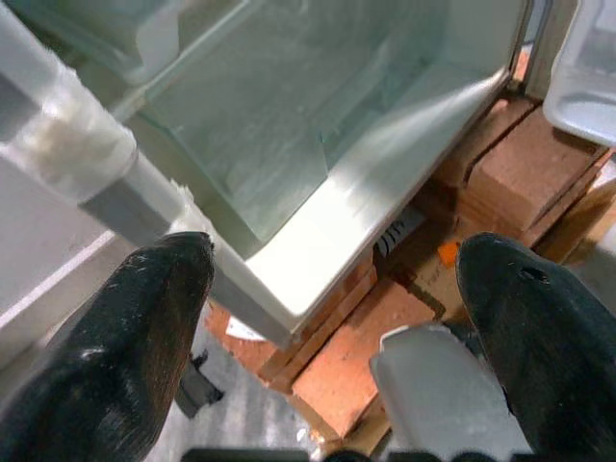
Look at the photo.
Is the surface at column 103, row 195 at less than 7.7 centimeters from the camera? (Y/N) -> N.
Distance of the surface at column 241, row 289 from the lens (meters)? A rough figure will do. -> Roughly 0.27 meters.
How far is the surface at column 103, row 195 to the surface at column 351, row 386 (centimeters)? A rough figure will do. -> Roughly 47 centimeters.
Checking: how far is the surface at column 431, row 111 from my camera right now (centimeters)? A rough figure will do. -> Roughly 49 centimeters.
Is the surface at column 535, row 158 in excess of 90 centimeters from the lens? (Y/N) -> N.
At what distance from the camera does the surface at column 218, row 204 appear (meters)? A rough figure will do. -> Roughly 0.35 meters.
